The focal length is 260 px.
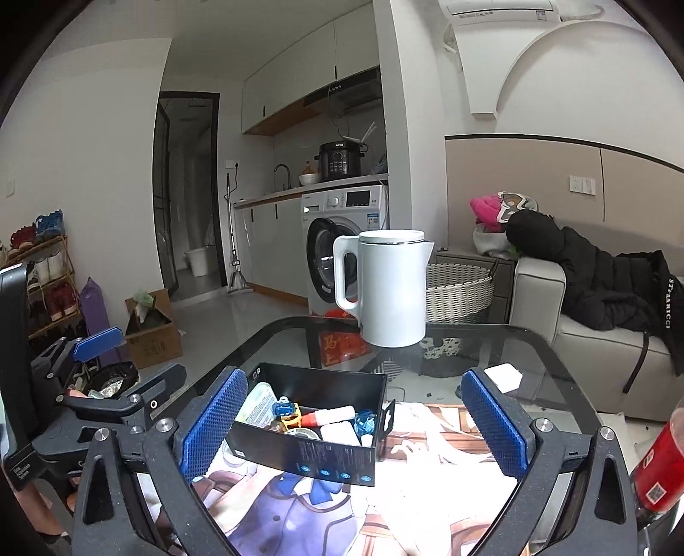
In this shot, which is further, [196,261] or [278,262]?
[196,261]

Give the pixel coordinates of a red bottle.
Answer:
(661, 466)

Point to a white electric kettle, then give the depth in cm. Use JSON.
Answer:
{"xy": [391, 287], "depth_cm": 49.5}

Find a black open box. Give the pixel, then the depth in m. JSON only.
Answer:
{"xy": [308, 456], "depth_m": 0.225}

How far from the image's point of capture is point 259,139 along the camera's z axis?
2.381 metres

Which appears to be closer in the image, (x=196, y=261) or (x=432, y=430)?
(x=432, y=430)

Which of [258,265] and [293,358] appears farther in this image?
[258,265]

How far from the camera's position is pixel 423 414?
33.1 centimetres

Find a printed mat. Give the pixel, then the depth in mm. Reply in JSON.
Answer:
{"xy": [299, 513], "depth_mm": 192}

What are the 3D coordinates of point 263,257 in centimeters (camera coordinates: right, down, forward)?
(-81.6, -35.3, 224.3)

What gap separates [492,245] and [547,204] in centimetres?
53.4

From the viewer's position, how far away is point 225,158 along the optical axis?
2158 mm

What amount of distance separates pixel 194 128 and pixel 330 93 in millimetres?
1891

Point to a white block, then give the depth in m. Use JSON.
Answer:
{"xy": [340, 434], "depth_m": 0.296}

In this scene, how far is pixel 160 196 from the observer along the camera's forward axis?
209.8 centimetres

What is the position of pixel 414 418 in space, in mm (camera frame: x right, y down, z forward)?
(81, 167, 325)

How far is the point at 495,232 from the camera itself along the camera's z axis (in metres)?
1.133

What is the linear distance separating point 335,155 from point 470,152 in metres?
0.860

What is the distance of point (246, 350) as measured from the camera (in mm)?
551

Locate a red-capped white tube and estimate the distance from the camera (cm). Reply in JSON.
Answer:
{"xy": [331, 415], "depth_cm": 31.7}

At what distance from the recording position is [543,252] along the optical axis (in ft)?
2.818

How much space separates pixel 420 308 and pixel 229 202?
2466mm

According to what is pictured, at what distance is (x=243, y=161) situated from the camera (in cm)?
231.7
